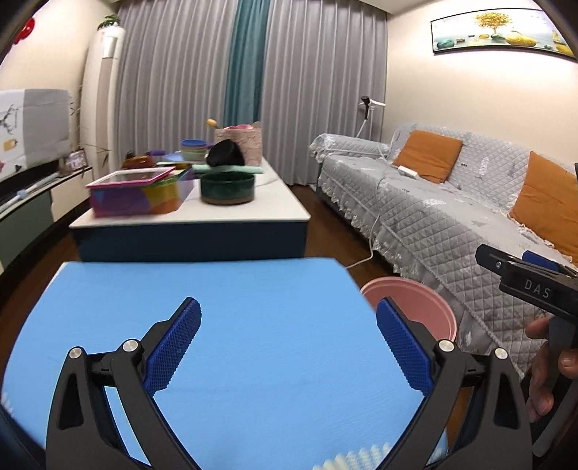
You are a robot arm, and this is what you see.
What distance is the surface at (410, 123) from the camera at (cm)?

I'd estimate 157.1 cm.

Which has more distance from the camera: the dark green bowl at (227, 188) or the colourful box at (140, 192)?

The more distant is the dark green bowl.

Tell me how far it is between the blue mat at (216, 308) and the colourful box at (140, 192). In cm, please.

It comes to 29.1 cm.

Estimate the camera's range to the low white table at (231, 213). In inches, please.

18.1 in from the camera.

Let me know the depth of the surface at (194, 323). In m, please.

Maybe 0.099 m.

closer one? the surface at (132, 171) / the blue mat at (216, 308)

The blue mat at (216, 308).

